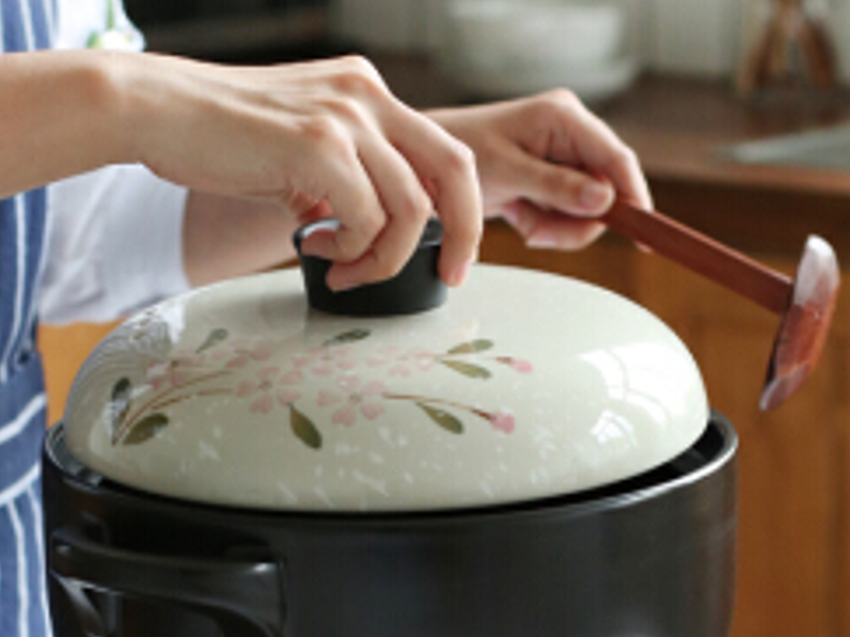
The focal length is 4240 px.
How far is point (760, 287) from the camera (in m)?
1.511
